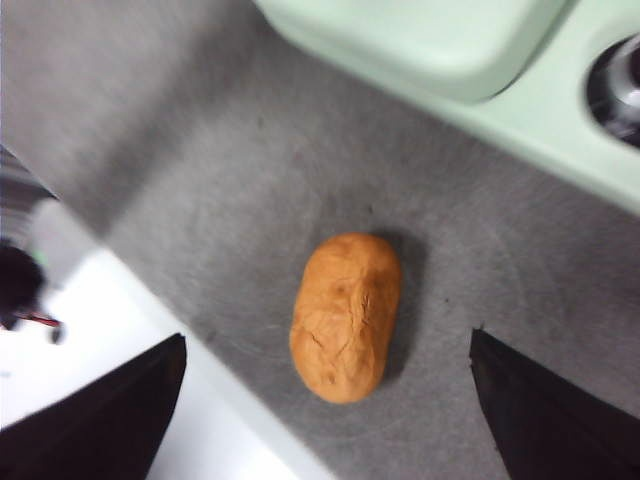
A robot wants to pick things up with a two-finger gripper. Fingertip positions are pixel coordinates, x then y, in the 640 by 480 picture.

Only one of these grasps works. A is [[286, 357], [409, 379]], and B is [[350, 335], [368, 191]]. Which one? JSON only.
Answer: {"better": "A", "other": "finger_hits_object"}

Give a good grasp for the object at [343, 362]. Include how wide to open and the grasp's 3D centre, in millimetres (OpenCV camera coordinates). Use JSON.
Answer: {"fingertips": [[285, 314], [418, 340]], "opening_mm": 83, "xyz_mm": [11, 51, 262]}

